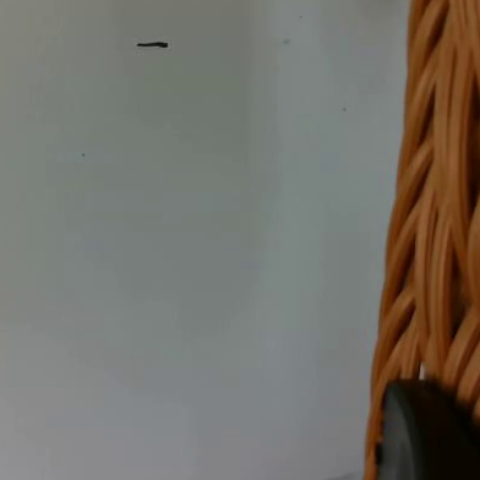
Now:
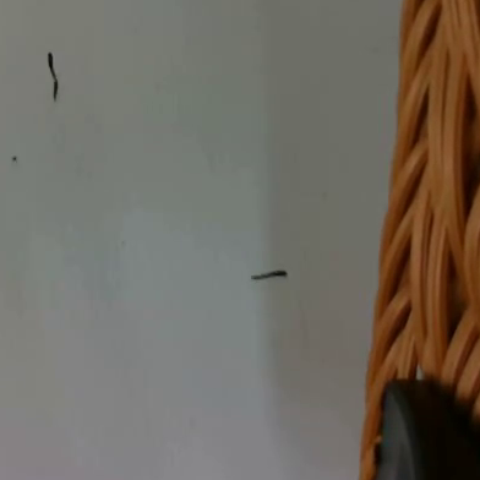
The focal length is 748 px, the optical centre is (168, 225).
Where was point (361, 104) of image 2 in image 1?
out of view
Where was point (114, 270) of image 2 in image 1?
[26, 27]
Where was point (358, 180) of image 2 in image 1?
out of view
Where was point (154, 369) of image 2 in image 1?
[59, 114]
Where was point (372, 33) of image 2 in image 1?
out of view
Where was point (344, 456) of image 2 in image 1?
[218, 212]
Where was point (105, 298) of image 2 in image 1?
[19, 49]
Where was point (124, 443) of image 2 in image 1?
[33, 170]
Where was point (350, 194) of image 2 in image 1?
out of view
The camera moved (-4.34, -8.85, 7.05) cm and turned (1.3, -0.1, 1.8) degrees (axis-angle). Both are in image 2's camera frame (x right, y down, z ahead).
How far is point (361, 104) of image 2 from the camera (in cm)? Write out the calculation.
In image 1: out of view, so can't triangulate
Depth ≈ 27.2 cm
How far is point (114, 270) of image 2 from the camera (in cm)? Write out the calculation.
In image 1: (26, 27)
Lens distortion: small
With the camera's turn undone = (26, 27) rotated by (-1.3, 0.1, -1.8) degrees = (22, 50)
Disparity in y = 50 − 270 = -220 px
Pixels from centre = 50 − 225 = -175 px
Depth = (focal length × move down − pixels from centre × move ahead) / disparity = (748 × (-8.85) − (-175) × 7.05) / (-220) = (-6619.8 − (-1233.75)) / (-220) = -5386.05 / (-220) = 24.5 cm
